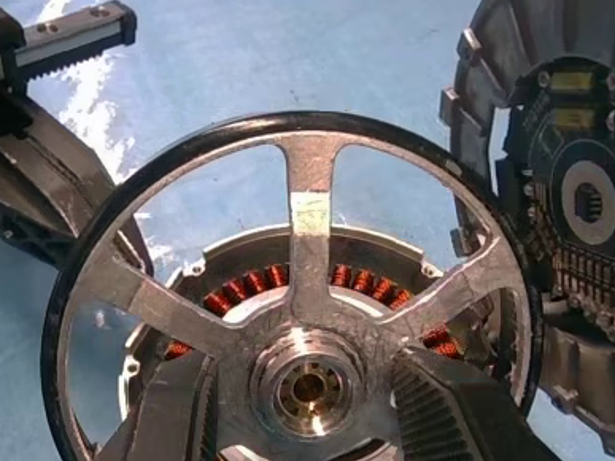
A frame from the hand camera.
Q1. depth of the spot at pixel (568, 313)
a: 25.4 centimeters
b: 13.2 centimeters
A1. b

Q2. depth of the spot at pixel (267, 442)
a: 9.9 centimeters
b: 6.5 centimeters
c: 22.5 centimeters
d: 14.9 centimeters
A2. a

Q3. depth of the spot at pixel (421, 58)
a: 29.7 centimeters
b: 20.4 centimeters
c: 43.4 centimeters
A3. a

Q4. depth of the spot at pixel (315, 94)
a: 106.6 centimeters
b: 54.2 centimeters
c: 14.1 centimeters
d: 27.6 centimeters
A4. d

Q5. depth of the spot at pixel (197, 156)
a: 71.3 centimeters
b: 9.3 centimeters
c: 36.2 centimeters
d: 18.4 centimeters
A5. b

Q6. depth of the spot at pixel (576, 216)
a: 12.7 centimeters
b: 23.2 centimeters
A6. a

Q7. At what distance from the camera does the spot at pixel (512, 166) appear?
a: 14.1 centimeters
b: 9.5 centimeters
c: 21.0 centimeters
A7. a

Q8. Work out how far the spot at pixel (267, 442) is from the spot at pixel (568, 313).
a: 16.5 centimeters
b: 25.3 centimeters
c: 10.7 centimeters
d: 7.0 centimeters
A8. d

